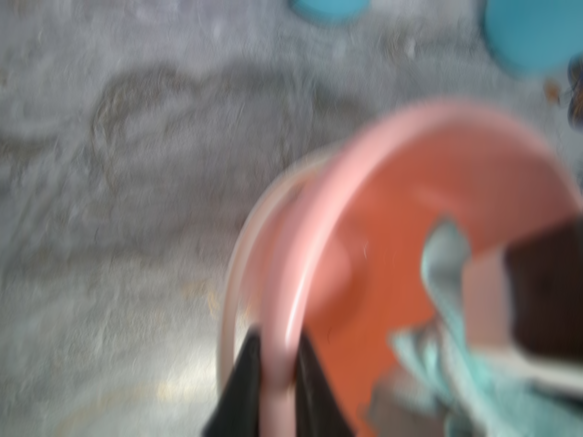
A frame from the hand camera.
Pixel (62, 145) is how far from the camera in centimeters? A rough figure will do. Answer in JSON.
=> {"value_cm": 21}
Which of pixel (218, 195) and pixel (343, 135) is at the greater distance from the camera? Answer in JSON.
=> {"value": "pixel (343, 135)"}
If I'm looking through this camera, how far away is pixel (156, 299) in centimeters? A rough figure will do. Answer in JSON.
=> {"value_cm": 22}
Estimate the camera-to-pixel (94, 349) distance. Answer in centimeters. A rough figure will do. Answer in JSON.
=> {"value_cm": 21}
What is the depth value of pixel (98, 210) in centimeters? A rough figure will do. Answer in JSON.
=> {"value_cm": 21}
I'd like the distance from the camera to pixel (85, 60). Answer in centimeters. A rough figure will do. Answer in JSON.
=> {"value_cm": 22}
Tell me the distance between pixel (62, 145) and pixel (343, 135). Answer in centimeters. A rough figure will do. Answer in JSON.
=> {"value_cm": 29}
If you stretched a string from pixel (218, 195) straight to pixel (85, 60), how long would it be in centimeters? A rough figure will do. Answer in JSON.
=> {"value_cm": 17}
